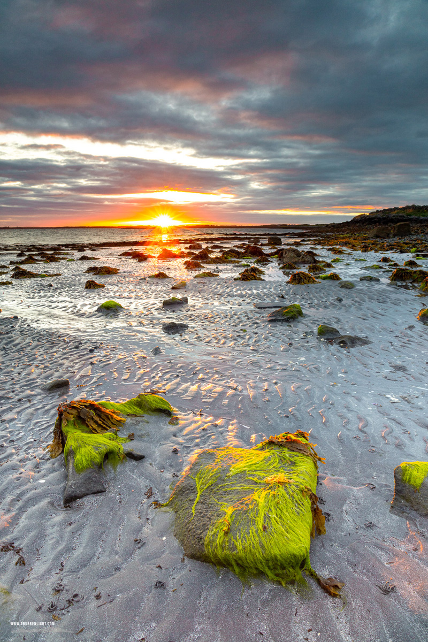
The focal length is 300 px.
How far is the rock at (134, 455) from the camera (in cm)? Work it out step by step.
Edge pixels: (124, 451), (142, 459)
Physical size ≈ 26.4 cm
Size in the image = √((142 - 124)² + (459 - 451)²) = 20 px
Distance = focal length · physical size / size in the image = 300 · 26.4 / 20 = 396.0 cm
